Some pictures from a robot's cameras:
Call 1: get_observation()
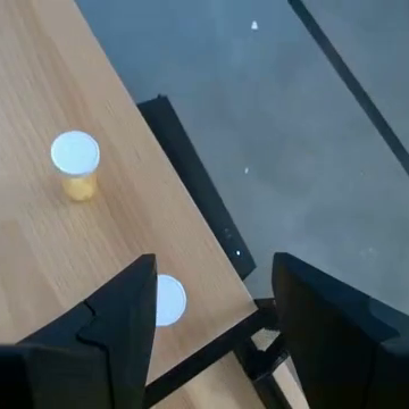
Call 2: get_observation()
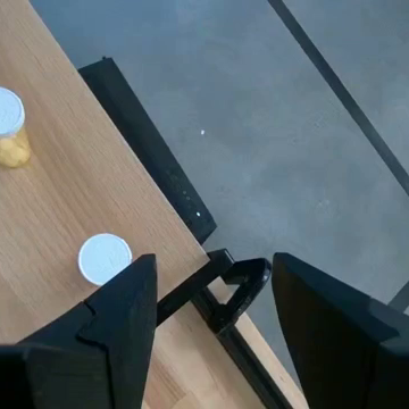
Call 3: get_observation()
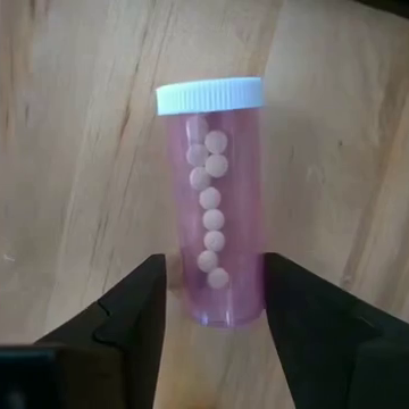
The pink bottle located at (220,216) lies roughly 0.02 m from the fingertips.
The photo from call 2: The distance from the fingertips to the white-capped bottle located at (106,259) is 0.09 m.
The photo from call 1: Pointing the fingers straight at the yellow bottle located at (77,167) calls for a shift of 0.07 m to the left and 0.00 m up.
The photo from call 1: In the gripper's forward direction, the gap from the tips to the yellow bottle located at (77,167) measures 0.10 m.
